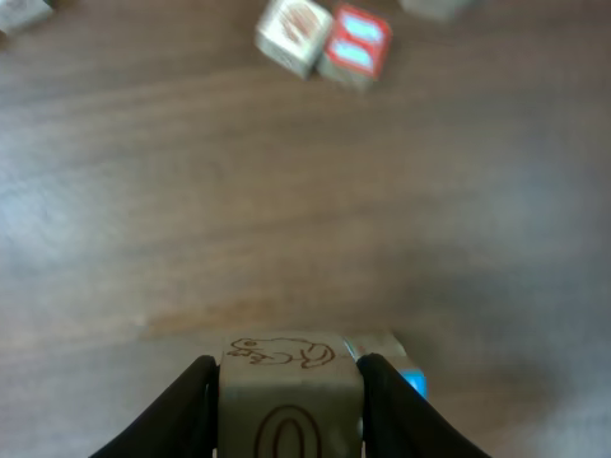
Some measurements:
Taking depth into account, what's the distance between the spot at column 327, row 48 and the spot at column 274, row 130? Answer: 5.7 centimetres
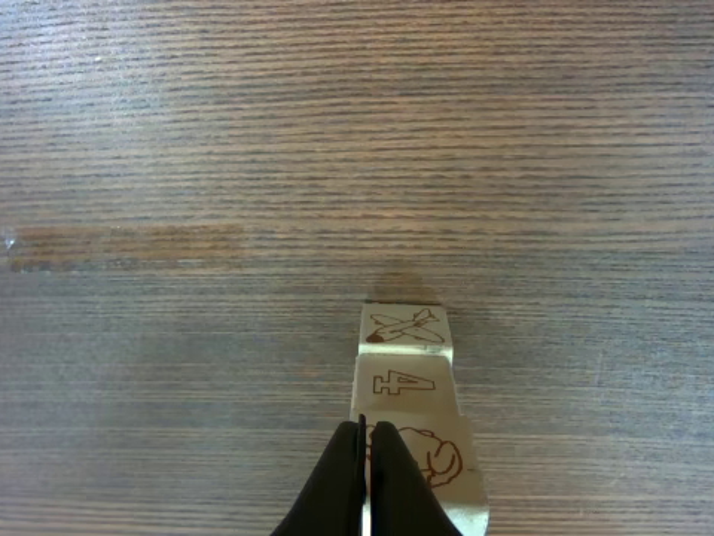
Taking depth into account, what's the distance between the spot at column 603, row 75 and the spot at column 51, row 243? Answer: 19.8 centimetres
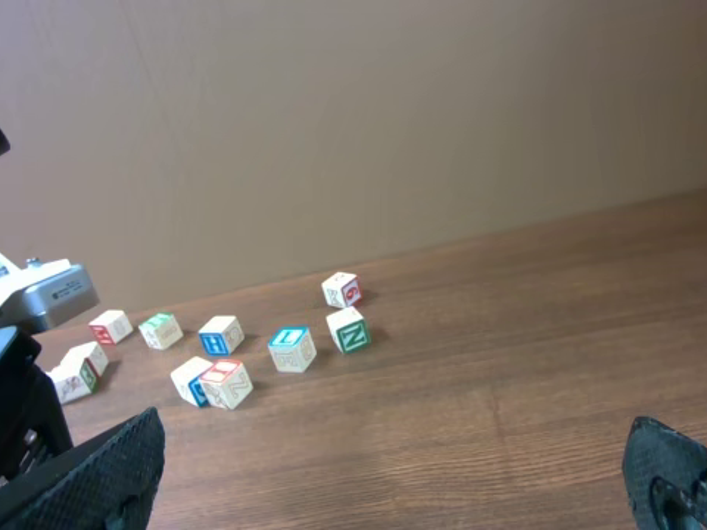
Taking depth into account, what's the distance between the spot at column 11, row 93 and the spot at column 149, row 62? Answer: 16.8 centimetres
